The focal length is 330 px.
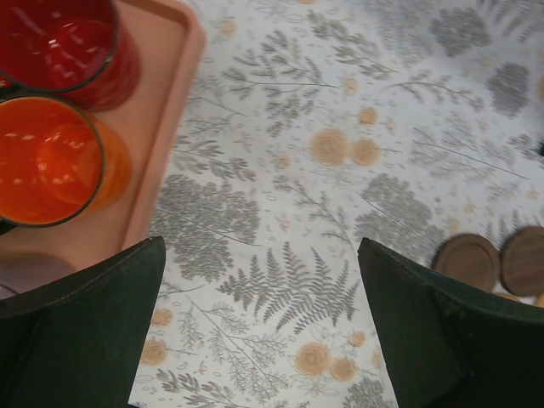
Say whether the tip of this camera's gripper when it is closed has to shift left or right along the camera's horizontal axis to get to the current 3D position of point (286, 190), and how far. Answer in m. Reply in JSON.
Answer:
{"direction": "right", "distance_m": 0.023}

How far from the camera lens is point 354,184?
364 mm

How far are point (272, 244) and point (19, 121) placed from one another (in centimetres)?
24.1

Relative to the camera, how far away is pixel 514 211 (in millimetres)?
401

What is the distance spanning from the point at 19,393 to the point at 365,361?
39.0 centimetres

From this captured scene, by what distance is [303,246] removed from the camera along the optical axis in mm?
362

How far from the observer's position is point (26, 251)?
0.31 meters

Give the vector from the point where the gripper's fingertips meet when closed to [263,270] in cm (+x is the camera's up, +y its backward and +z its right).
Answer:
(-5.0, -20.7, -0.1)

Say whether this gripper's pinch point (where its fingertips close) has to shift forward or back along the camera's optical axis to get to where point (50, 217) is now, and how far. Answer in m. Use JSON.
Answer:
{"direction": "forward", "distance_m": 0.097}

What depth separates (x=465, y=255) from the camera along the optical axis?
0.39m

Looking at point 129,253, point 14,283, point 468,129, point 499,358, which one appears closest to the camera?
point 499,358

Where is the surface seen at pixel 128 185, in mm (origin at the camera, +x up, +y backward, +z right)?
(20, -310, -127)

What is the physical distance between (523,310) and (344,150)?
0.30 m

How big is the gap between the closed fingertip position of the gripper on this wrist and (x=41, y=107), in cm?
19.8

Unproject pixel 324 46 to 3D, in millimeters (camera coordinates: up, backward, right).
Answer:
(166, -343, 61)

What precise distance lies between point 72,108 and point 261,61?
187 millimetres

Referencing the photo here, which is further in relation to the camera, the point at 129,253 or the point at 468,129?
the point at 468,129

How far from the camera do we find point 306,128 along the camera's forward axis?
13.74 inches

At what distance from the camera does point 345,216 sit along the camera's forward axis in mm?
366

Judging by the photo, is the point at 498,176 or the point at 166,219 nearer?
the point at 166,219

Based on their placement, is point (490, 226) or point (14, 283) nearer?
point (14, 283)

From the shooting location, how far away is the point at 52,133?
0.28 m

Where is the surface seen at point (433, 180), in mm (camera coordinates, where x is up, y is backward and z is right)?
(30, -379, 192)

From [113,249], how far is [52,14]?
8.00 inches

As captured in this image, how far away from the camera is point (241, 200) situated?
345 millimetres

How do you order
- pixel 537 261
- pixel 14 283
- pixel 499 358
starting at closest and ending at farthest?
pixel 499 358 < pixel 14 283 < pixel 537 261

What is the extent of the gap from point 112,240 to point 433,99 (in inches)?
14.56
